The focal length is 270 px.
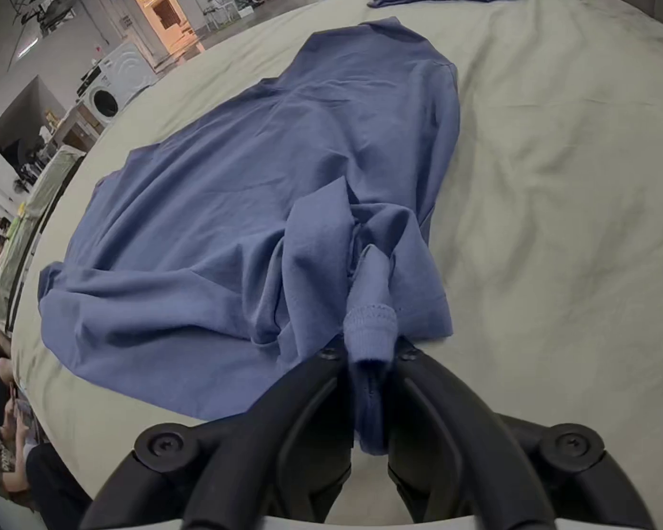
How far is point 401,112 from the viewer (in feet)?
0.534

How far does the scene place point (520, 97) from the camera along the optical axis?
156 mm

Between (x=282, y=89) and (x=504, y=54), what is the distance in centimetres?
25.5

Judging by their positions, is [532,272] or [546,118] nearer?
[532,272]

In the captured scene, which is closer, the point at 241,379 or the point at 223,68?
the point at 241,379

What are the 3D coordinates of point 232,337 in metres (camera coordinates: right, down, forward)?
(-0.054, 0.040, 0.141)

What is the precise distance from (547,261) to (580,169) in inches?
3.07

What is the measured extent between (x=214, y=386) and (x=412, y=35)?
37.6 centimetres

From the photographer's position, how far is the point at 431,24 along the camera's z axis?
0.858 ft

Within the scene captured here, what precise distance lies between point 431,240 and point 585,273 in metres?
0.088

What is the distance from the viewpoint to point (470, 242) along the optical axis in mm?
130

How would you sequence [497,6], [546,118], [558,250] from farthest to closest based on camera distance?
[497,6], [546,118], [558,250]

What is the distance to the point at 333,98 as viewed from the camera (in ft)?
0.650

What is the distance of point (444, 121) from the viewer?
0.162m

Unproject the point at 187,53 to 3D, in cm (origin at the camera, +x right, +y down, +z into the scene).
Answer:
(-315.7, -410.8, 390.2)

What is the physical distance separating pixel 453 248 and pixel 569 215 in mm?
75

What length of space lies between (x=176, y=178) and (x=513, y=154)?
1.036 ft

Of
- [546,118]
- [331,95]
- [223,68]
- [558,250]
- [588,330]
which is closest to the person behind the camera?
[588,330]

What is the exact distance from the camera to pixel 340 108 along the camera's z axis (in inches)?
7.26

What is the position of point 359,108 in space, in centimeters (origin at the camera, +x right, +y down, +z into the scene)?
(1.8, -11.4, 17.6)

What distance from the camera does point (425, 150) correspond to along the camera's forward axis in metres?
0.158

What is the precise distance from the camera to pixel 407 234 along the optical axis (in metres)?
0.114

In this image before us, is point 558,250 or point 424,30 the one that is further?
point 424,30
